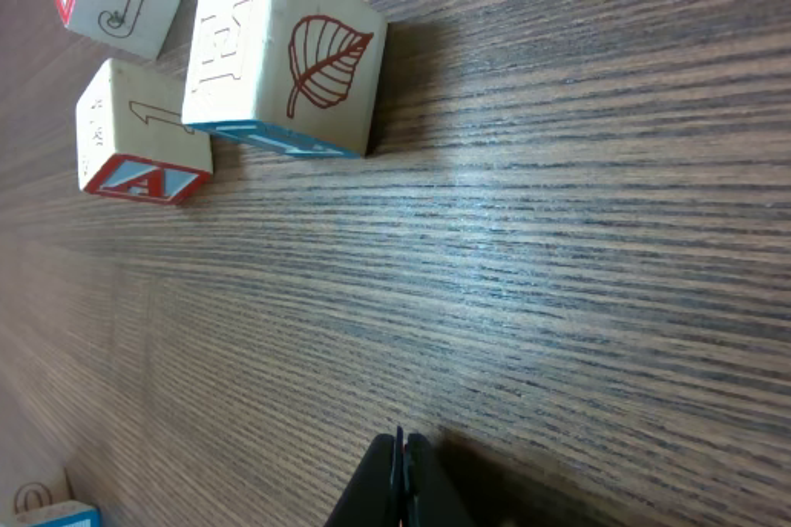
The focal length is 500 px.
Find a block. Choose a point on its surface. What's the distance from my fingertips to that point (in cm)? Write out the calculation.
Where the fingertips would meet: at (403, 457), depth ≈ 9.5 cm
Block: at (284, 62), depth ≈ 9.2 cm
Forward = object depth - fingertip depth = 9.2 - 9.5 = -0.3 cm
Right of the fingertips ≈ -2.2 cm
Down from the fingertips ≈ -7.4 cm
Total distance = √(forward² + right² + down²) = √((-0.3)² + (-2.2)² + (-7.4)²) = 7.7 cm
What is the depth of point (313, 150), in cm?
11.2
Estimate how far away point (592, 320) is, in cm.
7.7
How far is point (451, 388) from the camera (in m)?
0.094
